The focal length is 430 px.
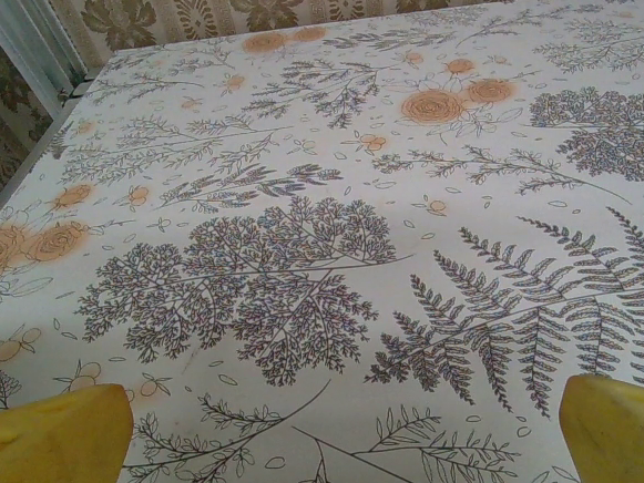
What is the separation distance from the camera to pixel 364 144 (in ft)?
0.88

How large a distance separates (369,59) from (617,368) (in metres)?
0.27

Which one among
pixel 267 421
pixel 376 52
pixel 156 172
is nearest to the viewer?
pixel 267 421

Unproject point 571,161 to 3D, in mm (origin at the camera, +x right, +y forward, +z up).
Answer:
(136, 230, 44)

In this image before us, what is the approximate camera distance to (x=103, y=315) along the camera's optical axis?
208 millimetres

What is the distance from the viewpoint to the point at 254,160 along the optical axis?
0.892 feet

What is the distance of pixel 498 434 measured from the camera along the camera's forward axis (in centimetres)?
14.7

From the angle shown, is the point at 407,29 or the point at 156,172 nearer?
the point at 156,172

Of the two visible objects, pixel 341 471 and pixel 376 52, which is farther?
pixel 376 52

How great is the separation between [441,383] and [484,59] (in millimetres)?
254

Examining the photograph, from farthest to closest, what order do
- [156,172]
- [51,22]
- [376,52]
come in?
[51,22], [376,52], [156,172]

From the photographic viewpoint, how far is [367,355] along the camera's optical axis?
6.85 inches

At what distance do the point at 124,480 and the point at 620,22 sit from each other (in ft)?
1.40

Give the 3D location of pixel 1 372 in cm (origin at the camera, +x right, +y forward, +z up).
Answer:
(-14.2, 19.5, -5.8)

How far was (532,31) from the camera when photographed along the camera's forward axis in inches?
13.08

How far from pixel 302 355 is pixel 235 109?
205 mm

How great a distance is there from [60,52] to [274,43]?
0.21 m

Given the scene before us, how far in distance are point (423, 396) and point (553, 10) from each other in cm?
35.0

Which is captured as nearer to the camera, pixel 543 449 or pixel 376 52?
pixel 543 449

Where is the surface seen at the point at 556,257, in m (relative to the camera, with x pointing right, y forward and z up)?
(0.106, 0.191, -0.007)

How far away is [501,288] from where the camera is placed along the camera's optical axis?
0.18 meters

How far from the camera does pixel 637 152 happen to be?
228 millimetres

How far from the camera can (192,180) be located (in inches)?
10.52
